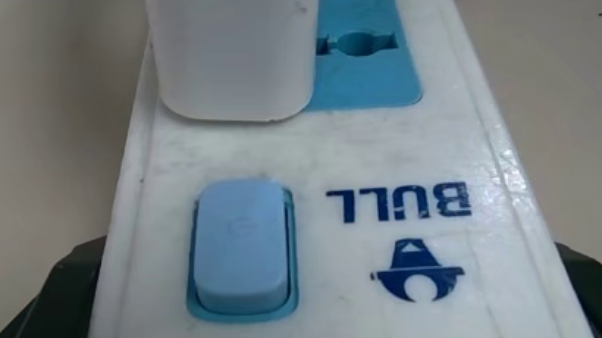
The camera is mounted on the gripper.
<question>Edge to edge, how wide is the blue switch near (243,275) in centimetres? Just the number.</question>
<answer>1.2</answer>
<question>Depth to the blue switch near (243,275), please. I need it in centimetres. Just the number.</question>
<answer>6.6</answer>
